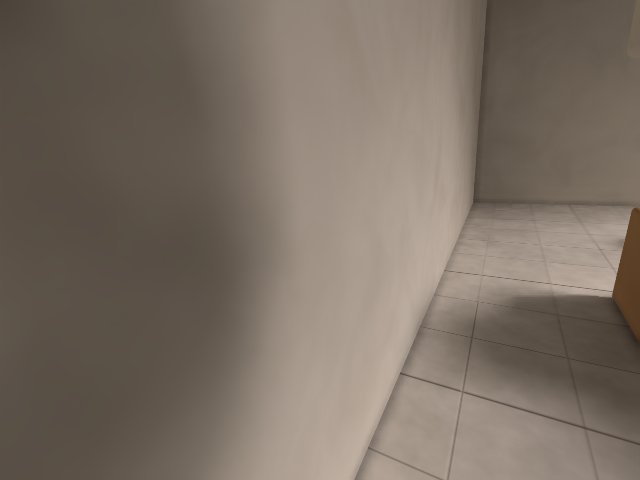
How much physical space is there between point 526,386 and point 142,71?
4.058 ft

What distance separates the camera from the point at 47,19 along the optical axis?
0.195 metres

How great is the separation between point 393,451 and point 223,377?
0.692 metres

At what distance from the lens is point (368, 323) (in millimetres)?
762

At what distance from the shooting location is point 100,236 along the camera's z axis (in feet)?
0.760

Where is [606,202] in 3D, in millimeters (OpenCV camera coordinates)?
(2516, -329, 2750)

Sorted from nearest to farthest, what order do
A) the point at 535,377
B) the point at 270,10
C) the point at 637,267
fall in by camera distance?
1. the point at 270,10
2. the point at 535,377
3. the point at 637,267

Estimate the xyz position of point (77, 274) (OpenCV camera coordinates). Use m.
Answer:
(-0.171, 0.024, 0.221)

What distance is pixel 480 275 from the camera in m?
1.723

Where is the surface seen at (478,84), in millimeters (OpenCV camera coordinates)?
(1362, -1336, 2692)

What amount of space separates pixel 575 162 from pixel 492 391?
2736 millimetres

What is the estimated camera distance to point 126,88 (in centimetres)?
23.9

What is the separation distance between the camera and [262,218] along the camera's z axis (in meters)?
0.388

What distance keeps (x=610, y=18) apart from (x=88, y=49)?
358.7cm

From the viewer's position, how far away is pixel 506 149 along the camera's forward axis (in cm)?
298.8

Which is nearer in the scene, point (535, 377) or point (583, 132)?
point (535, 377)

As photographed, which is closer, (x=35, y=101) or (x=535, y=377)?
(x=35, y=101)

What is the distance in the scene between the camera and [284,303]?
445 mm

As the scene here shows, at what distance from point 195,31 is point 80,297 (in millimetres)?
246

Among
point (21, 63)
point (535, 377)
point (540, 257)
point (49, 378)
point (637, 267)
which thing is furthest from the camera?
point (540, 257)

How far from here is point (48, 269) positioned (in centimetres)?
20.6

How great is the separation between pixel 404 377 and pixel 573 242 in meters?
1.740

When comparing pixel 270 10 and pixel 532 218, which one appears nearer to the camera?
pixel 270 10
